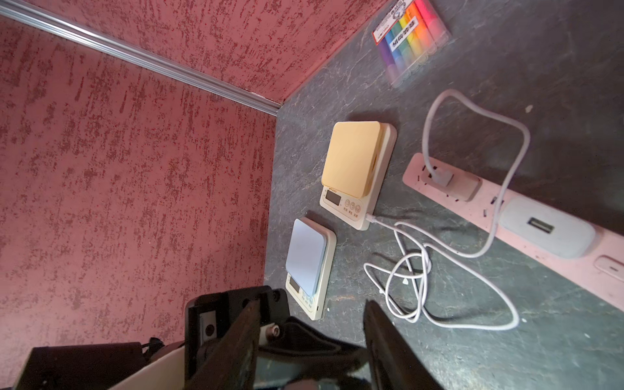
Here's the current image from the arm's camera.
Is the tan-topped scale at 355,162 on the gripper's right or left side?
right

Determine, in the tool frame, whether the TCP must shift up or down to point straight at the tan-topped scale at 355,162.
down

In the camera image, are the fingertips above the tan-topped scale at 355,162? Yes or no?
no

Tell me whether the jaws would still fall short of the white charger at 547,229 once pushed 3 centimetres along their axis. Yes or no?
yes

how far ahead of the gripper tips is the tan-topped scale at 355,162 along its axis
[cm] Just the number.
31.1

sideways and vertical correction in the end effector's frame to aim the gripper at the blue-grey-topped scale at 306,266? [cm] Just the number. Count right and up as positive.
[-0.5, -26.1]

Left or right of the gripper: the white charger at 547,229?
right

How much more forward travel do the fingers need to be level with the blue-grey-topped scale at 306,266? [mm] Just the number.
293

